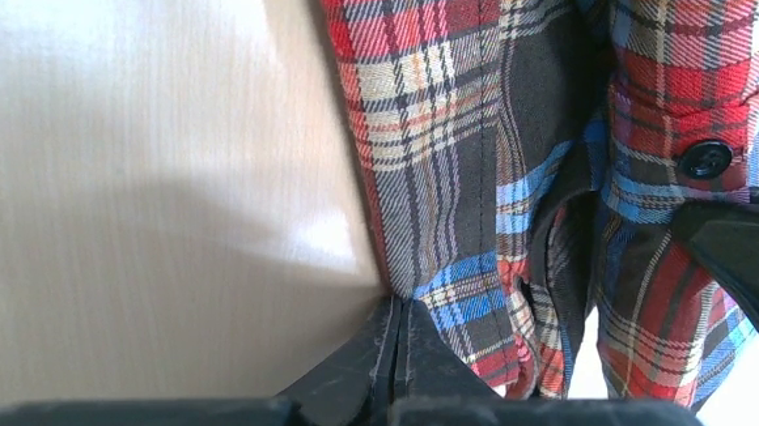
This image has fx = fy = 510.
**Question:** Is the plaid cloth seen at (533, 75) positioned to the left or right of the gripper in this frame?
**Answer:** right

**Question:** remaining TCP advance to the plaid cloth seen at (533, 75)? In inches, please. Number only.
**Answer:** 1.5

